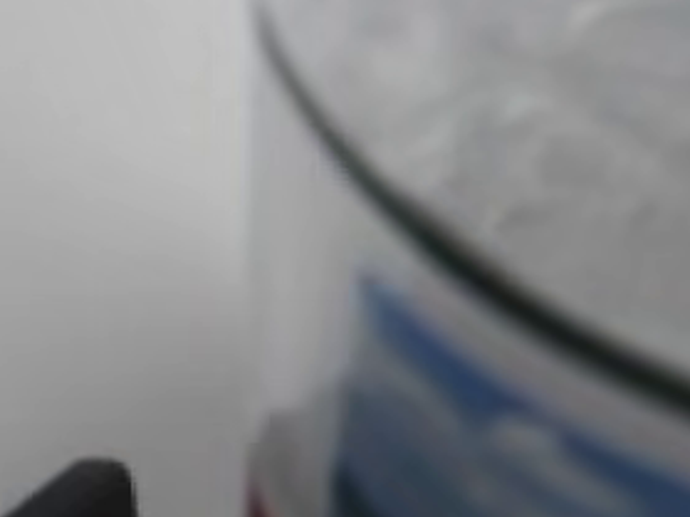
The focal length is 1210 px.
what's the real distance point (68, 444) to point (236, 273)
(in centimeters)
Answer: 4 cm or so.
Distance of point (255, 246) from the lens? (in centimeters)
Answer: That's 22 cm.
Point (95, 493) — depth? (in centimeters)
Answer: Approximately 11 cm.
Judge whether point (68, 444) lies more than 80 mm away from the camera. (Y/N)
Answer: Y.
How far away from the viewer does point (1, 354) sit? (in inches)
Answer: About 8 in.
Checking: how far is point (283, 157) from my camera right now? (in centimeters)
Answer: 23 cm from the camera.
